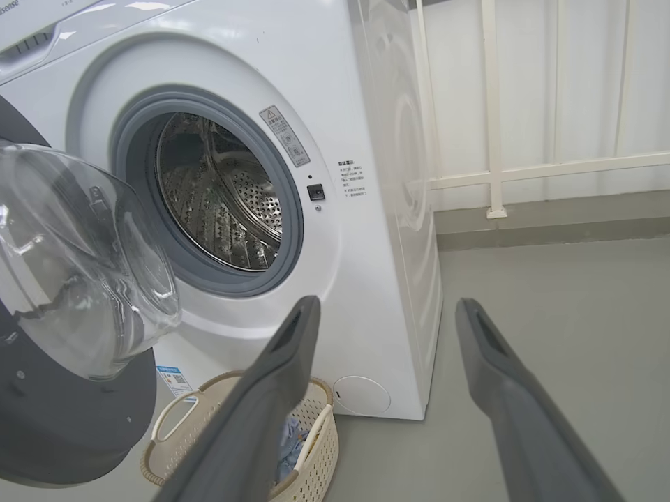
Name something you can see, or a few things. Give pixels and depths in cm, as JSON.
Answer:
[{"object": "white railing", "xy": [629, 160], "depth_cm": 94.2}]

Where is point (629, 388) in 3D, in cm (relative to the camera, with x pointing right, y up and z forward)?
(50.7, -24.0, 52.9)

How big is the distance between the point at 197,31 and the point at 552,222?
1.099m

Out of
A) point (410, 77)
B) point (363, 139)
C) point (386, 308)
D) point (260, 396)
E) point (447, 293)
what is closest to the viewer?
point (260, 396)

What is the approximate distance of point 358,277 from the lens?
0.478m

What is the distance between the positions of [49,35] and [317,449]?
26.12 inches

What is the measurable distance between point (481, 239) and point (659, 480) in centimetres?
81.6

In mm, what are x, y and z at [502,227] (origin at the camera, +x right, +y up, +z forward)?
(569, 80, 1111)

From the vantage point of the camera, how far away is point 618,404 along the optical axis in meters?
0.511

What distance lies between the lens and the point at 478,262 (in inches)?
41.82

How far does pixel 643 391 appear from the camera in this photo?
51.6cm

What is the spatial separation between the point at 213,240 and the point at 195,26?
384 mm

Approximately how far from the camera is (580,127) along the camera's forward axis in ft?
3.215

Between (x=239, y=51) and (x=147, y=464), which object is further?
(x=147, y=464)

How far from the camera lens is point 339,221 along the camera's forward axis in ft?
1.526

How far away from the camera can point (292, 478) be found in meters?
0.428

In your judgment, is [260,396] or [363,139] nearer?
[260,396]

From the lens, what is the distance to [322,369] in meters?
0.589
